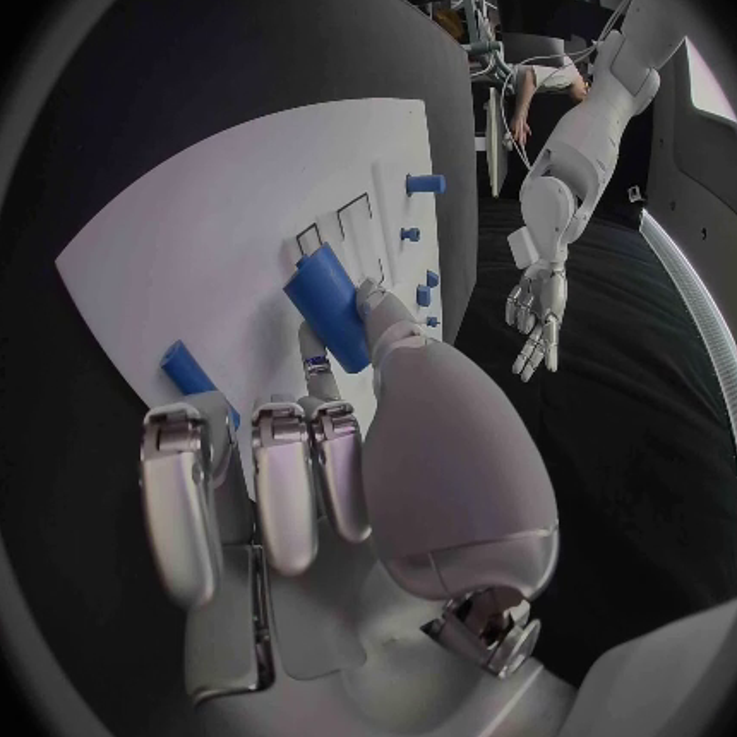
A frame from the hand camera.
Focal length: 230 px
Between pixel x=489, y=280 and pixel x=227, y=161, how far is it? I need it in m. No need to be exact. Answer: Estimated: 1.39 m.
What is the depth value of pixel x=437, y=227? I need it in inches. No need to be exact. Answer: It's about 14 in away.
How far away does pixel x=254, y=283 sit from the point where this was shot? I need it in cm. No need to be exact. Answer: About 13 cm.
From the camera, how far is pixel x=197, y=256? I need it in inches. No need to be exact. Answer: The camera is 4 in from pixel x=197, y=256.
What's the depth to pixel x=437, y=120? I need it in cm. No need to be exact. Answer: Close to 29 cm.
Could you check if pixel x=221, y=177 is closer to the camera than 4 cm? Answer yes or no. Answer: No.
